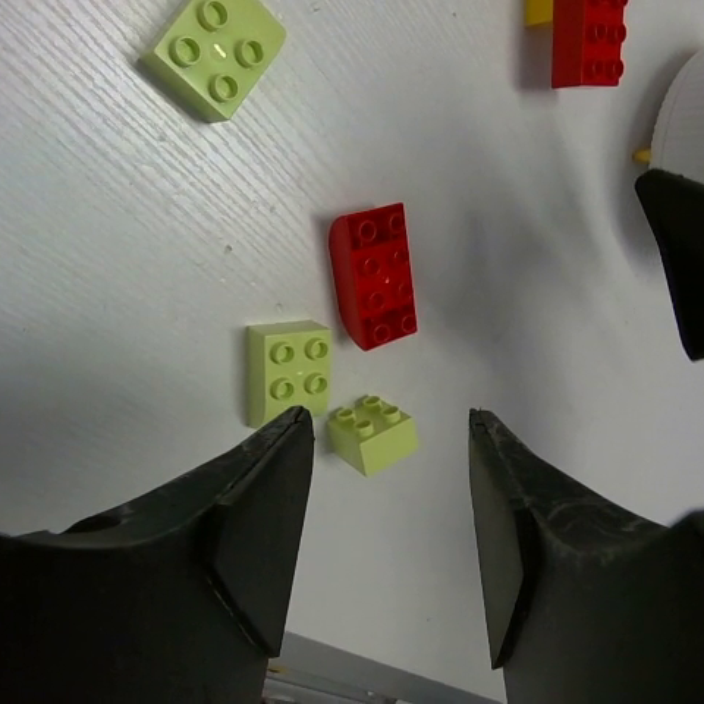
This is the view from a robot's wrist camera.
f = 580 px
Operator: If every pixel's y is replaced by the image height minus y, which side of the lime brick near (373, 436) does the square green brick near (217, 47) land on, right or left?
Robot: left
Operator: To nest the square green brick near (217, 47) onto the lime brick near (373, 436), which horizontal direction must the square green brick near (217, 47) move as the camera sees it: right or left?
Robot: right
